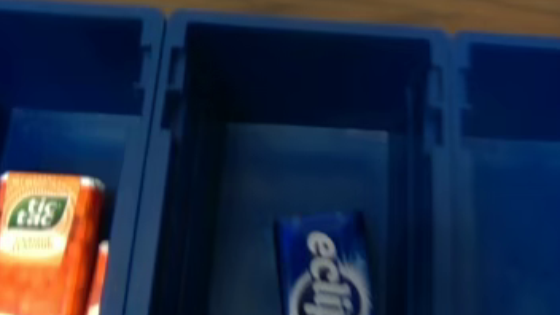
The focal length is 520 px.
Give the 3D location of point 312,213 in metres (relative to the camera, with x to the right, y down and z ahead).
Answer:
(0.016, 0.027, 0.243)

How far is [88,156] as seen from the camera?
254mm

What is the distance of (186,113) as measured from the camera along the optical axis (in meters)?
0.188

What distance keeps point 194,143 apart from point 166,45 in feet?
0.122

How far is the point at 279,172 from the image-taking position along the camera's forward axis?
9.82 inches

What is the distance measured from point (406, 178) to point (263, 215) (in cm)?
7.1

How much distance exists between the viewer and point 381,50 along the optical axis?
0.628 ft

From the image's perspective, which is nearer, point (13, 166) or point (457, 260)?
point (457, 260)

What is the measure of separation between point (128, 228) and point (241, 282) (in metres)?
0.083

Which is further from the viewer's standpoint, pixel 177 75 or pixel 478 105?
pixel 478 105

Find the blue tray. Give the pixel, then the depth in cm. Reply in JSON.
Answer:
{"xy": [306, 32], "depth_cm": 18.7}

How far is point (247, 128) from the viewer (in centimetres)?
25.6

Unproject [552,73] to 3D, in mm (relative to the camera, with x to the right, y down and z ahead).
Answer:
(106, -33, 194)

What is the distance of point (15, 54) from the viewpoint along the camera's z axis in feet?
0.712

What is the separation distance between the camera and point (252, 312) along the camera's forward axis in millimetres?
228

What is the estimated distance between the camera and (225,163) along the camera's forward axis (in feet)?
0.820

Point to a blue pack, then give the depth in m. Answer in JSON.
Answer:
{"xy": [326, 306], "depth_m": 0.205}

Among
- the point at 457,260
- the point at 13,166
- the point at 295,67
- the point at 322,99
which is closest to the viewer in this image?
the point at 457,260

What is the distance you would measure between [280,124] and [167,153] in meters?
0.093
